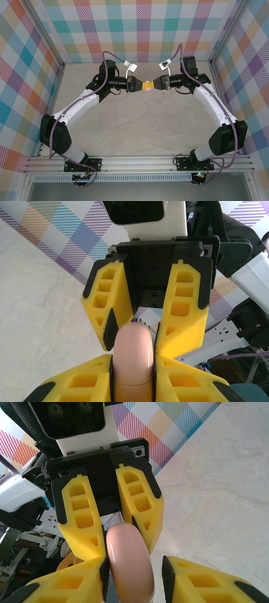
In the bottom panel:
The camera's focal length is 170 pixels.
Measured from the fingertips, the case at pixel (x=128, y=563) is 0.017 m away.
